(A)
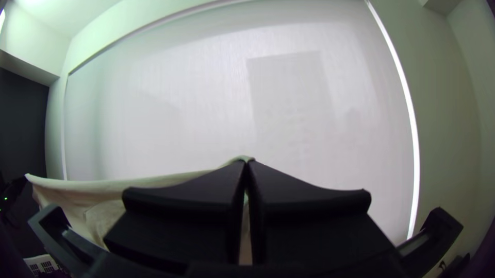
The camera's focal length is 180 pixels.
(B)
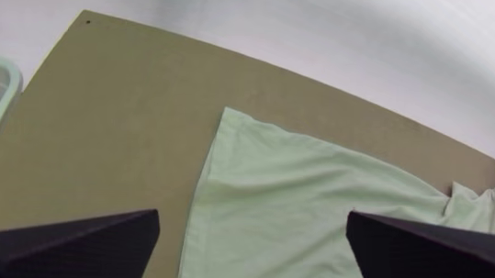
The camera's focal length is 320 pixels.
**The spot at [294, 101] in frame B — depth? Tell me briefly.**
About 45.7 cm.

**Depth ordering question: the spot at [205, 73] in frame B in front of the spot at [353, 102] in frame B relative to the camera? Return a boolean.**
True

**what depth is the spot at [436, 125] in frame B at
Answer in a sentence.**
It's about 60.8 cm away.

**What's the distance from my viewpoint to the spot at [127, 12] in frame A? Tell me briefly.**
Close to 74.9 cm.

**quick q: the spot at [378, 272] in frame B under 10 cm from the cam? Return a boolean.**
True

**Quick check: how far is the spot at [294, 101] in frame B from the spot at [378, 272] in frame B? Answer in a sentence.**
They're about 38.8 cm apart.

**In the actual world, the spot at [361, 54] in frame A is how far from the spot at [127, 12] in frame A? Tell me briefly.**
Around 126.0 cm, point to point.

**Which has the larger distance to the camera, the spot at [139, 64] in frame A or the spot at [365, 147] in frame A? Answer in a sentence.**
It's the spot at [139, 64] in frame A.

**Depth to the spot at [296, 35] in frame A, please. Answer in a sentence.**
The camera is 59.2 cm from the spot at [296, 35] in frame A.

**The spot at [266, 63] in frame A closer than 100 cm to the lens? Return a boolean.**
True

